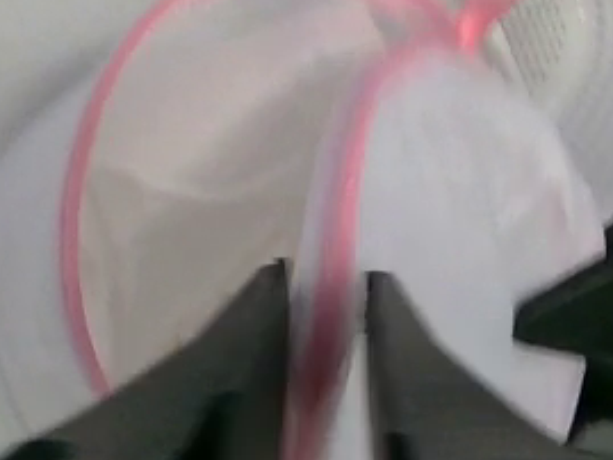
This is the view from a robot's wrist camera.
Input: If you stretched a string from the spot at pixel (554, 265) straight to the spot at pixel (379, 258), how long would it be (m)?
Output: ~0.087 meters
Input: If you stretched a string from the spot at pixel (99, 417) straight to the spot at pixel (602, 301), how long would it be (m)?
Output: ~0.197 meters
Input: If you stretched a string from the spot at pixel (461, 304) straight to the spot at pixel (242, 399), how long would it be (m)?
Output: ~0.141 meters
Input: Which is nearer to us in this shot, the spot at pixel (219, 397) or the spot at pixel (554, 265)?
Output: the spot at pixel (219, 397)
